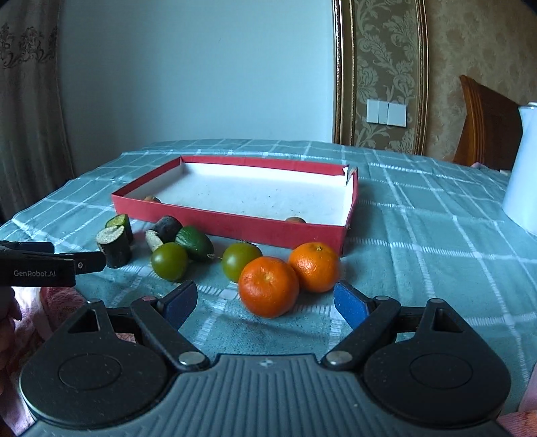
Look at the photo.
checking depth order, the red box or the orange @ (269, 287) nearer the camera? Answer: the orange
The orange @ (269, 287) width? Answer: 1.7 inches
